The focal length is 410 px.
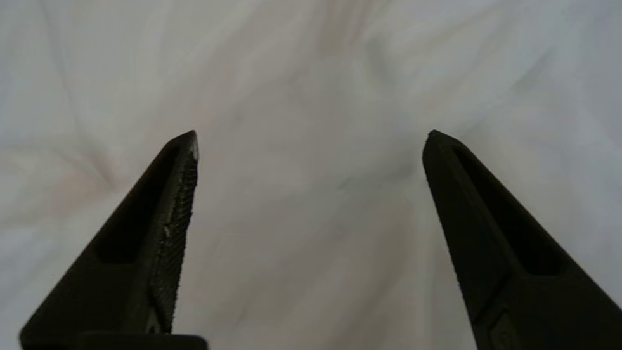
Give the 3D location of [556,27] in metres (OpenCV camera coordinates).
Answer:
(0.099, -0.060, 0.175)

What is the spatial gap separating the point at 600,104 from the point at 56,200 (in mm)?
354

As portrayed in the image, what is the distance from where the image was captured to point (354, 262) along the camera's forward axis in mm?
185

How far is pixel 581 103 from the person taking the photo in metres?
0.16

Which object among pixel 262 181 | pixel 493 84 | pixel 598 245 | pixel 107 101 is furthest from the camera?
pixel 107 101

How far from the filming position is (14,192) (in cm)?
33.8

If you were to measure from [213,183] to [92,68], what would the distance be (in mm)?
173

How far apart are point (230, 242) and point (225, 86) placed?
11.3 cm

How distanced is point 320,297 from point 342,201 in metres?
0.04

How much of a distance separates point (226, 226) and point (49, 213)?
16.7cm

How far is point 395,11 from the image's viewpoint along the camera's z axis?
0.613 ft

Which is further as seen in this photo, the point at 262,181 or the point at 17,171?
the point at 17,171

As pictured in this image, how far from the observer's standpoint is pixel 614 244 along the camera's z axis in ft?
0.45

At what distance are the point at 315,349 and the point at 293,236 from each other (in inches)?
2.03

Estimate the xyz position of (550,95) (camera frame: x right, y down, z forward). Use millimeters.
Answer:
(90, -30, 164)

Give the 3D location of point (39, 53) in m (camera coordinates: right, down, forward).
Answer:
(-0.260, -0.116, 0.372)

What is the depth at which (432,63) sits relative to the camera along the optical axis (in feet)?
0.60

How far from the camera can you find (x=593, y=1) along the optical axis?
17.5 cm

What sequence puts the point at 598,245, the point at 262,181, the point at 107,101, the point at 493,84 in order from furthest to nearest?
1. the point at 107,101
2. the point at 262,181
3. the point at 493,84
4. the point at 598,245

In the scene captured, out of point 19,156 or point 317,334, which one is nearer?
point 317,334

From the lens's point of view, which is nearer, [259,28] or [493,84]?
[493,84]

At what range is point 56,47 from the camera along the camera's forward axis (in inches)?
14.45

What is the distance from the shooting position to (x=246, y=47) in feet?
0.98
